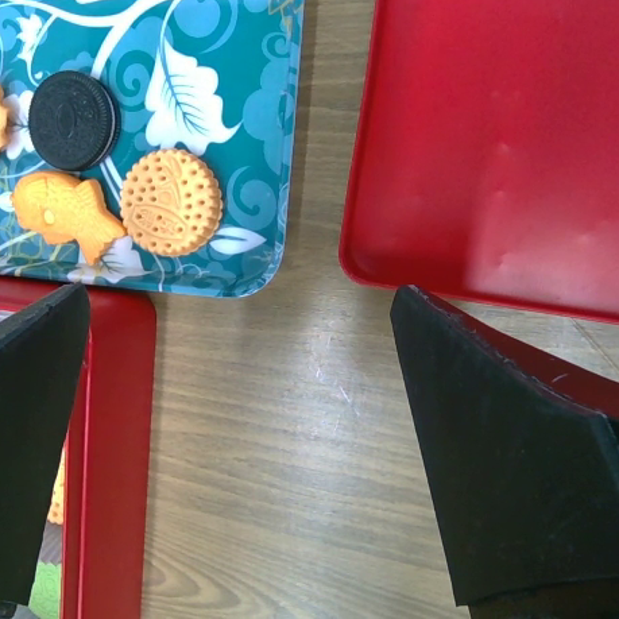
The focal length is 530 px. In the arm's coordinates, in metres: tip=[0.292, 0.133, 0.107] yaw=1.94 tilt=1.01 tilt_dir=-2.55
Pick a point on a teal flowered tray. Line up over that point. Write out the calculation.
Teal flowered tray: pixel (196, 53)
Where the gripper would land: (305, 353)
Offset right in the picture: about -0.041 m
Offset up in the picture: about 0.134 m
Picture right, in the arm's axes = (cos(yaw), sin(yaw)) = (cos(1.94), sin(1.94)) = (-0.361, 0.933)
Picture up, in the arm's axes = (-sin(yaw), cos(yaw)) = (-0.933, -0.361)
Move = offset right * picture right + offset up * picture up = -0.041 * (-0.361, 0.933) + 0.134 * (-0.933, -0.361) = (-0.110, -0.087) m
Target = tip + move = (0.292, 0.133) + (-0.110, -0.087) = (0.182, 0.046) m
Distance to move = sqrt((-0.110)^2 + (-0.087)^2) = 0.140 m
Lined up already (within 0.02 m)? 0.140 >= 0.02, so no
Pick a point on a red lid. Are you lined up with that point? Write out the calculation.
Red lid: pixel (507, 170)
Where the gripper would land: (305, 353)
Offset right in the picture: about 0.083 m
Offset up in the picture: about 0.071 m
Picture right, in the arm's axes = (cos(yaw), sin(yaw)) = (cos(1.94), sin(1.94)) = (-0.361, 0.933)
Picture up, in the arm's axes = (-sin(yaw), cos(yaw)) = (-0.933, -0.361)
Move = offset right * picture right + offset up * picture up = 0.083 * (-0.361, 0.933) + 0.071 * (-0.933, -0.361) = (-0.096, 0.052) m
Target = tip + move = (0.292, 0.133) + (-0.096, 0.052) = (0.196, 0.185) m
Distance to move = sqrt((-0.096)^2 + 0.052^2) = 0.109 m
Lined up (within 0.02 m)? 0.109 >= 0.02, so no
